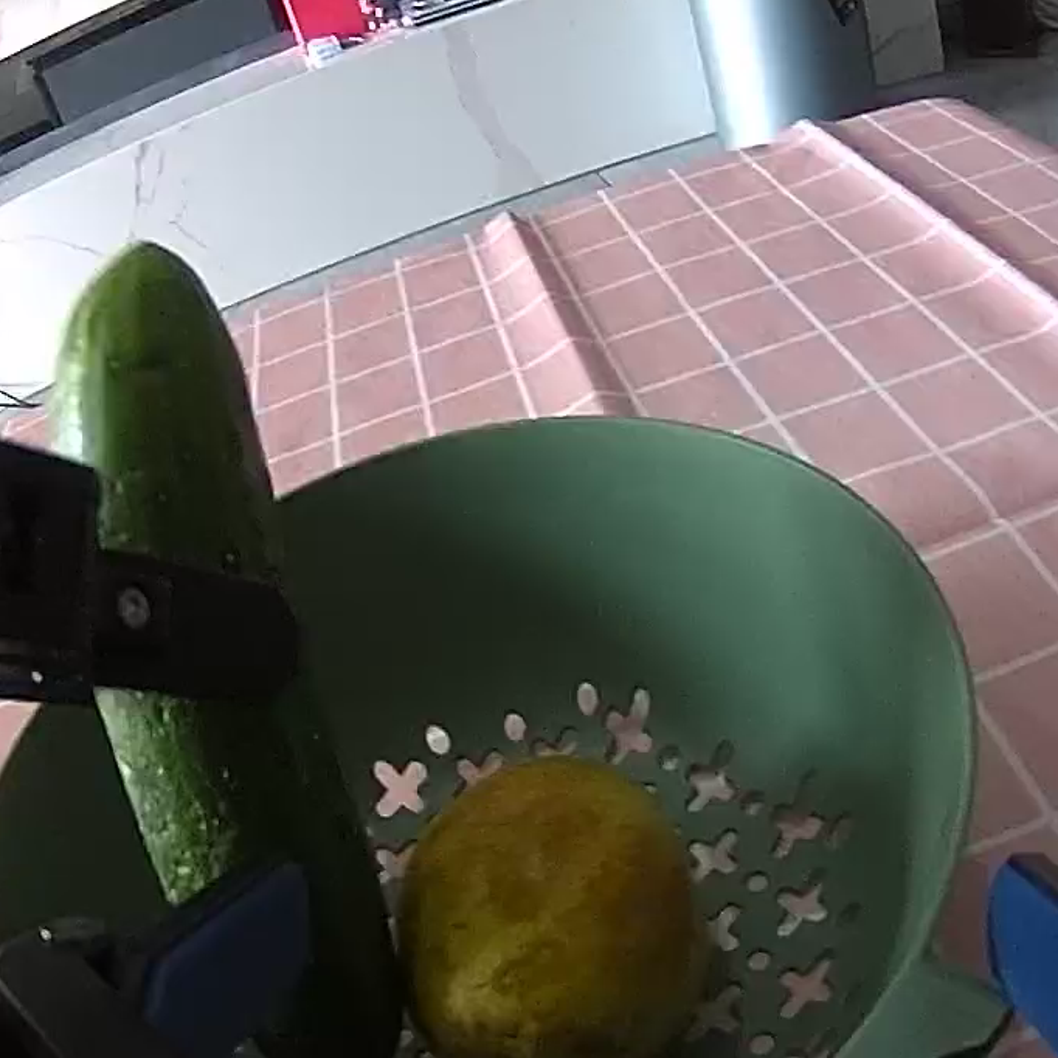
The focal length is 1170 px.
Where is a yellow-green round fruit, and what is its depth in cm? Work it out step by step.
Position in the image: (549, 923)
Endpoints: (407, 964), (688, 893)
Apparent span = sqrt((688 - 407)^2 + (964 - 893)^2) = 290 px
True span: about 5.3 cm
Depth = focal length * true span / apparent span = 1170 * 5.3 / 290 = 21.4 cm
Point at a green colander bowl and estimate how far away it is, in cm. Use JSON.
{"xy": [669, 602], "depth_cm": 27.7}
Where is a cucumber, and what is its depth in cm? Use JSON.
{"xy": [230, 784], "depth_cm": 16.4}
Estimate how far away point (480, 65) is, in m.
1.593
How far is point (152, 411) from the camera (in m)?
0.163
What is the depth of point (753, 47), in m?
1.473
